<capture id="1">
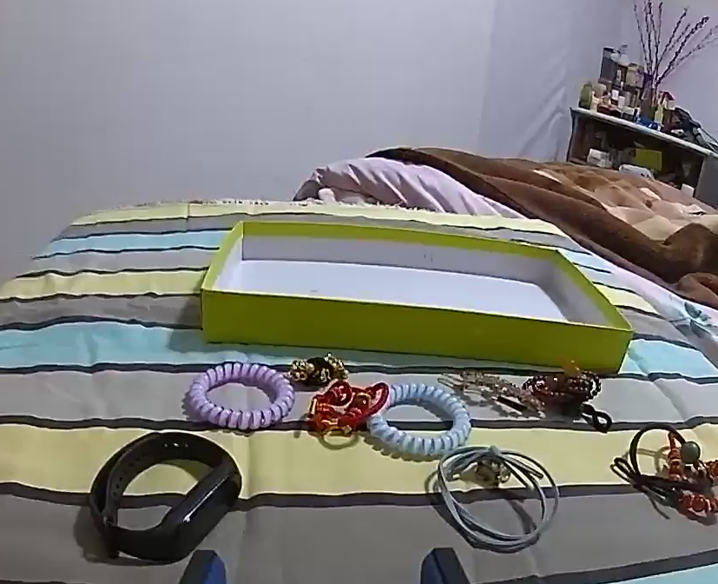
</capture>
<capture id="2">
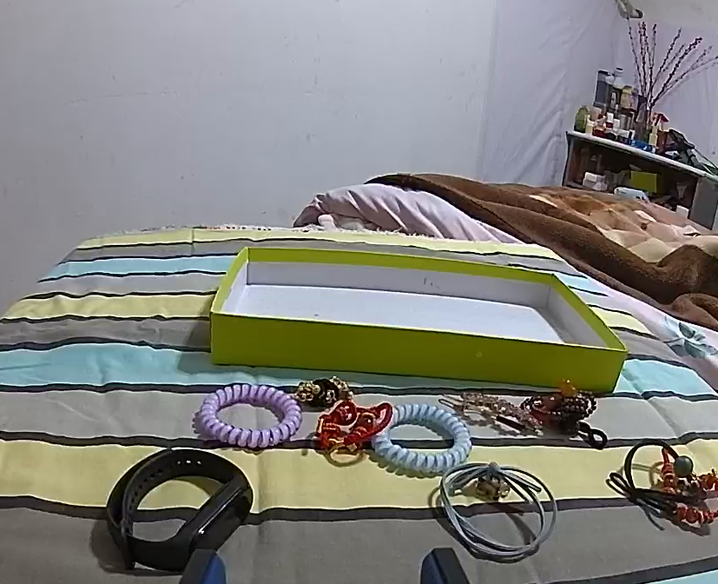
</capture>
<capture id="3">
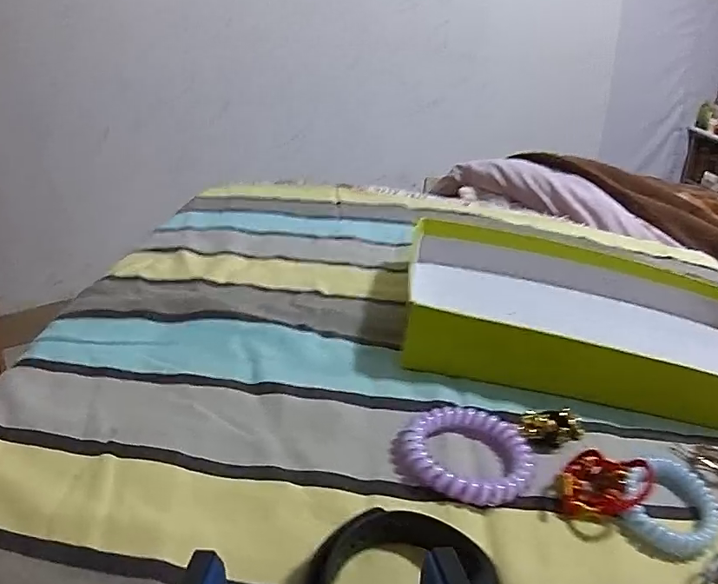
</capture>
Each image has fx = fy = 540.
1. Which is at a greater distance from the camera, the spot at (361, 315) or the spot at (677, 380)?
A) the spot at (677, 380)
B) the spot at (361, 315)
B
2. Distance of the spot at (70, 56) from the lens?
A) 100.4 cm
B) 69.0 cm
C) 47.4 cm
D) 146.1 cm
A
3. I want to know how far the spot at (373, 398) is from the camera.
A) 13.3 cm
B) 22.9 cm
B
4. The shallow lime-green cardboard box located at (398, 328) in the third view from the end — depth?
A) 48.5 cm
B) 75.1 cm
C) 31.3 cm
C
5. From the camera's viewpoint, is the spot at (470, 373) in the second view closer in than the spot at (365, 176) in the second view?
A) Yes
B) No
A
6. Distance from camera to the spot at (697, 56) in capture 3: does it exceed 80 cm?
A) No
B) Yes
B
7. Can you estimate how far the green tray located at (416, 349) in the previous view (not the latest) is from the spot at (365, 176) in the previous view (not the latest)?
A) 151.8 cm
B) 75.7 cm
A
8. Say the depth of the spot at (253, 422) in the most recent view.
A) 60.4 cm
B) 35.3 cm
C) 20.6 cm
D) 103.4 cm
C
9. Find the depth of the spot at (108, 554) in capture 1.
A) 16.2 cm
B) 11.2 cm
A
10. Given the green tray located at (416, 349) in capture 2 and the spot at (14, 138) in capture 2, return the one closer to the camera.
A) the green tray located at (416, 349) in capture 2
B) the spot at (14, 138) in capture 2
A
